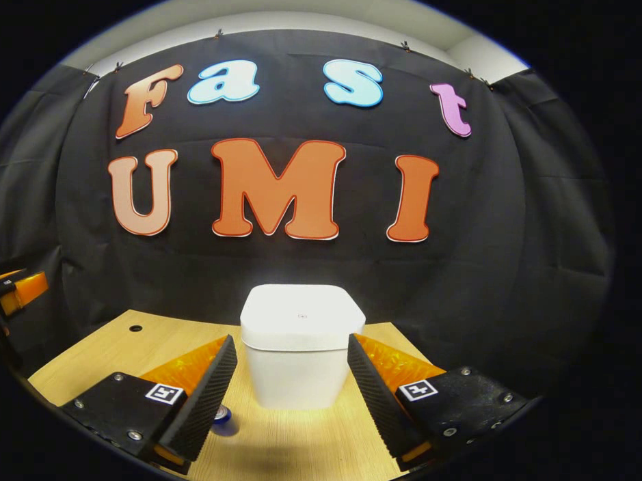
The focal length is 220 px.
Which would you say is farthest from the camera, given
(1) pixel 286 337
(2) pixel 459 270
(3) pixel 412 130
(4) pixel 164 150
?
(2) pixel 459 270

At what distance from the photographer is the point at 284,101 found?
0.480 metres

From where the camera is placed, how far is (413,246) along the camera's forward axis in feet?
2.125

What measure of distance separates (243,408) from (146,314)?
23.38 inches

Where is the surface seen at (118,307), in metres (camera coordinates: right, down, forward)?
(-0.770, 0.297, 0.534)

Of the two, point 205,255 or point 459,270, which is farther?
point 459,270

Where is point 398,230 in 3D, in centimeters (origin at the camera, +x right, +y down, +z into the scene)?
(23.4, -3.4, 62.5)

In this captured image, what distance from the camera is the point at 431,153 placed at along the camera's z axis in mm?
579

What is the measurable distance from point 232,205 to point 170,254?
0.889 ft

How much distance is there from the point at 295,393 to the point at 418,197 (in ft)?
2.093

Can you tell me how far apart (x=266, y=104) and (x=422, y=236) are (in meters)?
0.631

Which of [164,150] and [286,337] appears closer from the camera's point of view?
[286,337]

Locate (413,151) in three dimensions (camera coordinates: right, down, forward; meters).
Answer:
(0.288, -0.301, 0.570)

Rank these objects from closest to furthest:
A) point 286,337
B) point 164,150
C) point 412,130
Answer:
point 286,337
point 164,150
point 412,130

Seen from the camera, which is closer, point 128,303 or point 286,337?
point 286,337

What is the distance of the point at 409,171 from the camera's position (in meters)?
0.582

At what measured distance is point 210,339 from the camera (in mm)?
557

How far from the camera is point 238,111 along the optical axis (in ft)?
1.531

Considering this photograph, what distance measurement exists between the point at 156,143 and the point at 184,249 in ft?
1.253

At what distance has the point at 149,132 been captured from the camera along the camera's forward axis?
429 mm

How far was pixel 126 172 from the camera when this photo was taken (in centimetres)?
44.7

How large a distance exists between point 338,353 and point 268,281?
0.377 meters

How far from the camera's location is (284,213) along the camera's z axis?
560 mm
